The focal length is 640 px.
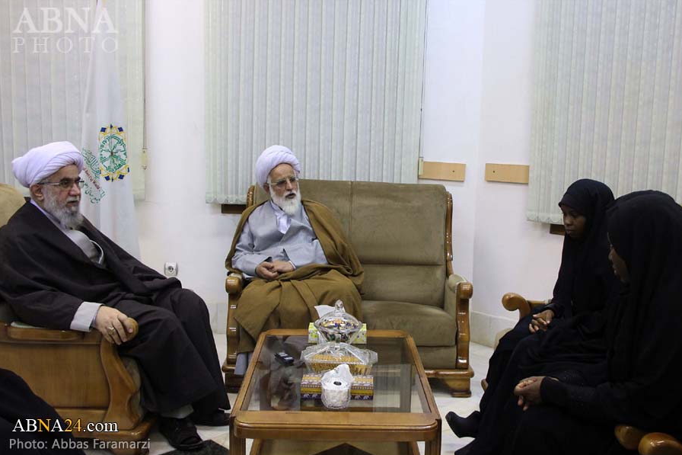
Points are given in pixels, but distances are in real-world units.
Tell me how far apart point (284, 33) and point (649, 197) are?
299 centimetres

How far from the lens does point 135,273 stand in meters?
3.29

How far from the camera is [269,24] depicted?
172 inches

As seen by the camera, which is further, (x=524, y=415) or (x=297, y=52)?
(x=297, y=52)

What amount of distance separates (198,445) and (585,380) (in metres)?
1.66

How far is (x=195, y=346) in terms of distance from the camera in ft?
10.5

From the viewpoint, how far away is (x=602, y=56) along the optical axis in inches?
148

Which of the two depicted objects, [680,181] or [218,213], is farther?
[218,213]

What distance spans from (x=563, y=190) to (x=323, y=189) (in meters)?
1.51

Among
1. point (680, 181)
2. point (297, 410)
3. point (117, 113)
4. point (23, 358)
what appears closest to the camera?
point (297, 410)

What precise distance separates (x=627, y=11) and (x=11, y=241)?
343 cm

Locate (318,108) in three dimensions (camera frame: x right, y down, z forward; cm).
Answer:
(-16, -83, 447)

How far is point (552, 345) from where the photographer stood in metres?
2.64

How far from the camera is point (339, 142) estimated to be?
4.51 m

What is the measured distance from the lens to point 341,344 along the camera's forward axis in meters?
2.64

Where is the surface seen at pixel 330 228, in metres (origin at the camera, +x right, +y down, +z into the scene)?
(-0.06, 0.00, 3.93)

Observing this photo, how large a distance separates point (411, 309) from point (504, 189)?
122cm

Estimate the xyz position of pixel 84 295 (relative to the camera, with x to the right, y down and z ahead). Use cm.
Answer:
(-116, 31, 292)

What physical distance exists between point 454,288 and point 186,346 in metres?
1.59

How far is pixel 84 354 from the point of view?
2.77m

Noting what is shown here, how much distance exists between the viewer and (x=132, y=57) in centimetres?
430

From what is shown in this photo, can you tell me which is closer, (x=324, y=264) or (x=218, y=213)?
(x=324, y=264)

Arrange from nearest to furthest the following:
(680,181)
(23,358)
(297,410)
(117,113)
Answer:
(297,410) < (23,358) < (680,181) < (117,113)
